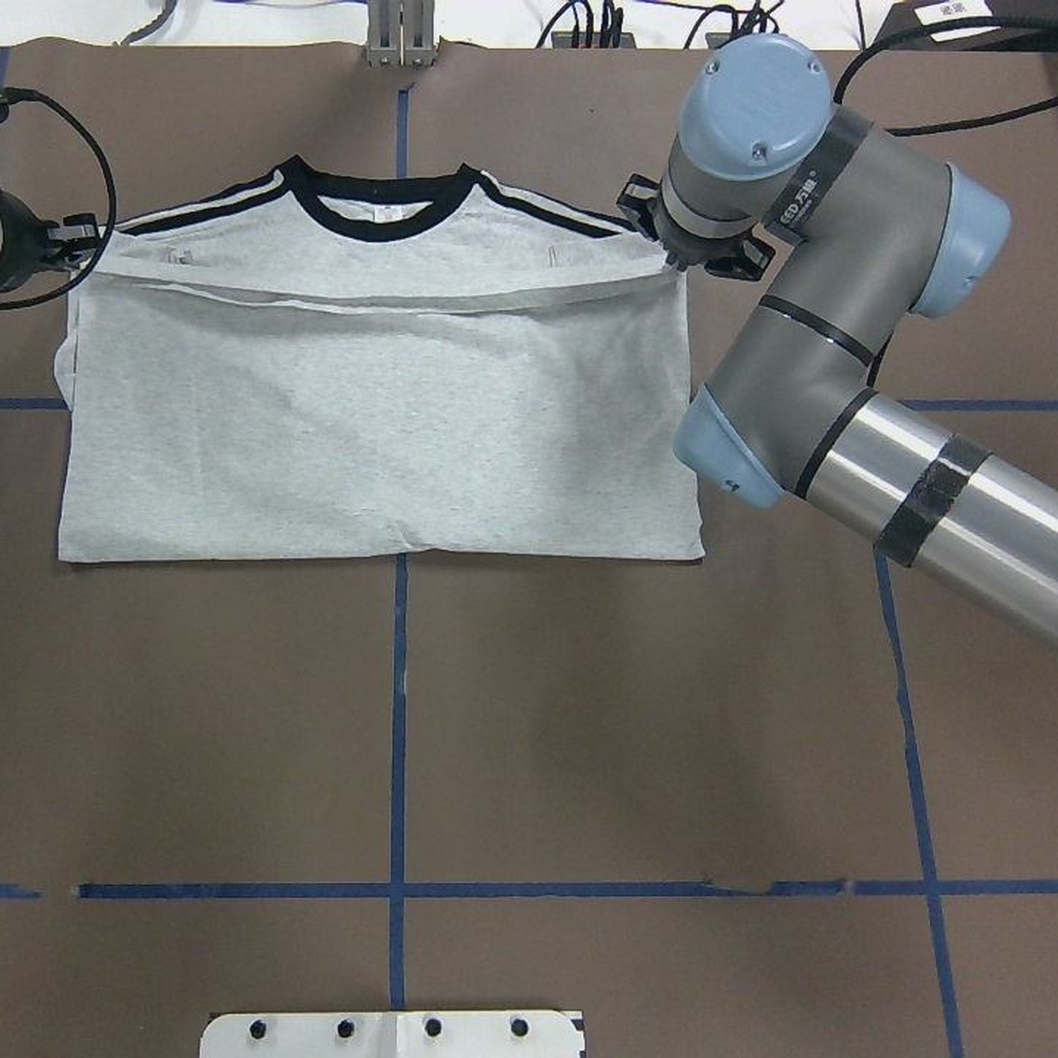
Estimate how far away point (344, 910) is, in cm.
75.3
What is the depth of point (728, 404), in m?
0.611
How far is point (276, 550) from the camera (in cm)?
84.4
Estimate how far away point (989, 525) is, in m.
0.544
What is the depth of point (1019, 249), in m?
0.967
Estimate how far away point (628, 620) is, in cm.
83.0
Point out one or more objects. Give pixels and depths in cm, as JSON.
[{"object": "aluminium frame post", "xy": [401, 33], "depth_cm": 99.1}]
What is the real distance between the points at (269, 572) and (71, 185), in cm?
43.8
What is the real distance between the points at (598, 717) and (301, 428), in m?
0.348
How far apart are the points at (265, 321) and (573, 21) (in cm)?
55.6
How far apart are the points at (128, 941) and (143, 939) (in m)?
0.011
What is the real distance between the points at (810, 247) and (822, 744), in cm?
39.4
